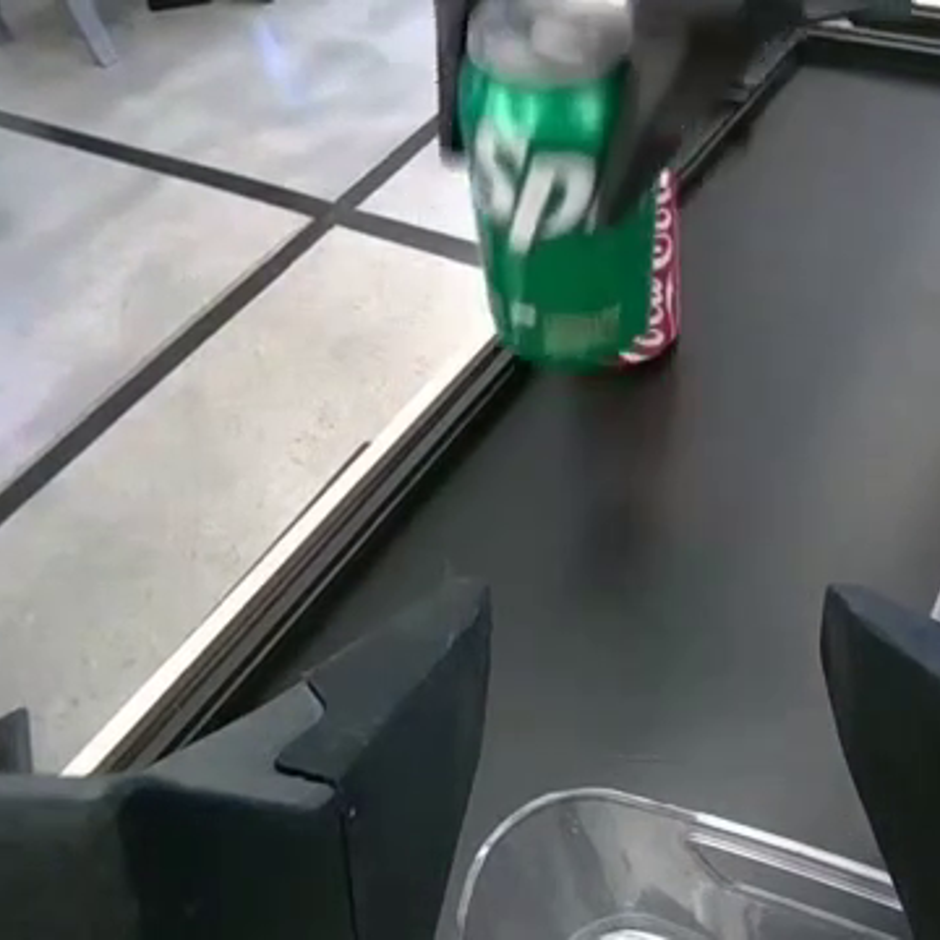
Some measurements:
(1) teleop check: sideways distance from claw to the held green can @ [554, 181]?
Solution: Left 2.1 cm.
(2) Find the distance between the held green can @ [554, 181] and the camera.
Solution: 26.8 cm.
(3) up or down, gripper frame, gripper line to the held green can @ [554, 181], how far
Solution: Up 5.3 cm.
